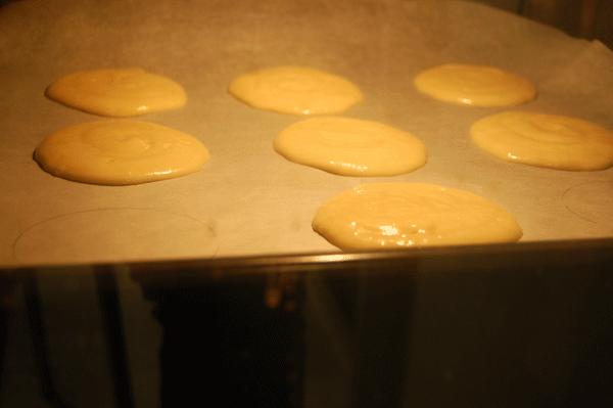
Operator: Can you tell if the spot at pixel [240, 87] is more than 84 cm away from the camera? Write 1 for yes and 0 for no.
Robot: 0
Operator: Which would the camera see as farther away: the spot at pixel [154, 245] or the spot at pixel [4, 88]?
Robot: The spot at pixel [4, 88].
Operator: Estimate depth: the spot at pixel [64, 177]. Round it.
Robot: About 44 cm.
Operator: I'd like the distance from the camera to the raw batter round seen at [411, 218]. Round it.
Robot: About 41 cm.
